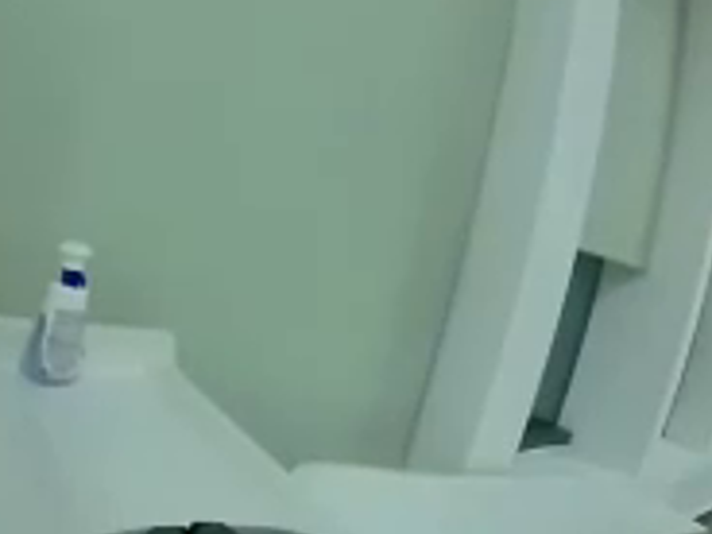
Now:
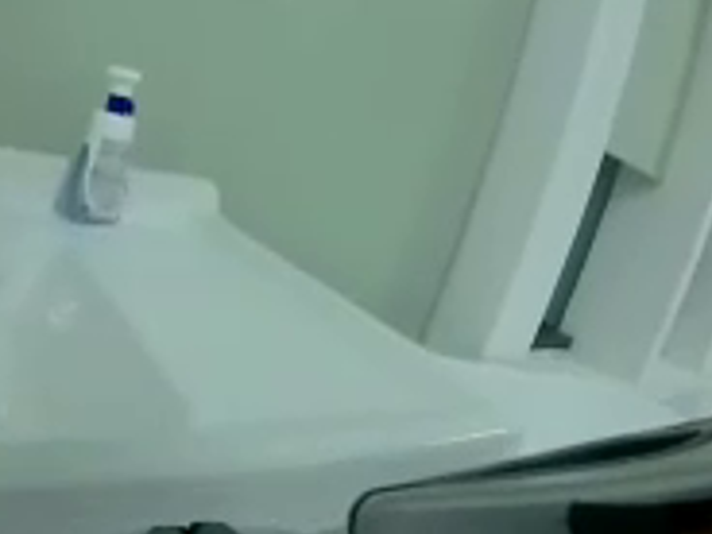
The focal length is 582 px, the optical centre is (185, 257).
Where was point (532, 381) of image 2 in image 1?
[521, 487]
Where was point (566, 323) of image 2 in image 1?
[564, 420]
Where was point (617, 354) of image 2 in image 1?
[614, 445]
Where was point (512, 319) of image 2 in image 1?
[494, 426]
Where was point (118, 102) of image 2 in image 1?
[71, 276]
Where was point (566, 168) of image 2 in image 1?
[540, 268]
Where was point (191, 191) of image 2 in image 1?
[150, 344]
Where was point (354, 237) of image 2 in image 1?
[327, 361]
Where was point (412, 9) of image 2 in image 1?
[369, 141]
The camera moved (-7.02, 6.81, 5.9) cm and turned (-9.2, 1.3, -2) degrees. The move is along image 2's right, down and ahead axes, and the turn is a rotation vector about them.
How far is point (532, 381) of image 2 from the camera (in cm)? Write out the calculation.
Same point in image 1: (521, 487)
Lens distortion: too large to triangulate
Depth ≈ 118.2 cm
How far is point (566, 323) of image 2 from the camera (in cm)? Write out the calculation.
Same point in image 1: (564, 420)
Lens distortion: too large to triangulate
Depth ≈ 181.1 cm
